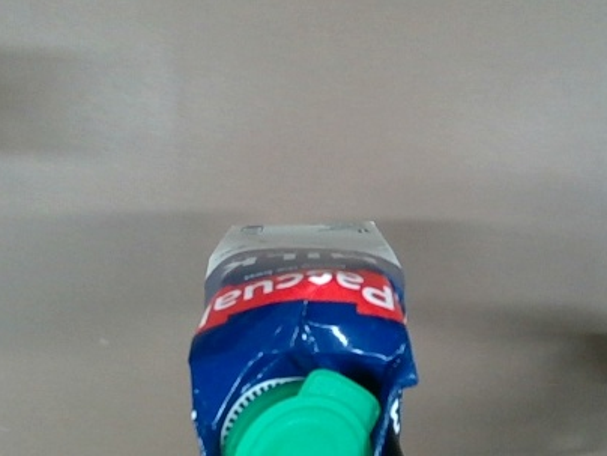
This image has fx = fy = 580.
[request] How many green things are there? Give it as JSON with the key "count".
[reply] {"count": 1}
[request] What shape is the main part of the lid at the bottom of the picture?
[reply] Round
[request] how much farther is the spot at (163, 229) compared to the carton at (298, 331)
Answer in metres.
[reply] 0.334 metres
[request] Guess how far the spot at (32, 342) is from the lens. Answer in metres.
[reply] 0.474 metres
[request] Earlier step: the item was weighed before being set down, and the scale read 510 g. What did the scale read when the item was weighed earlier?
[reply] 510 g
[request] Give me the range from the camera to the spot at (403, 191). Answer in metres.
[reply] 0.454 metres
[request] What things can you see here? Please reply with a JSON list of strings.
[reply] ["milk carton with a green cap", "plain greyish-beige surface"]
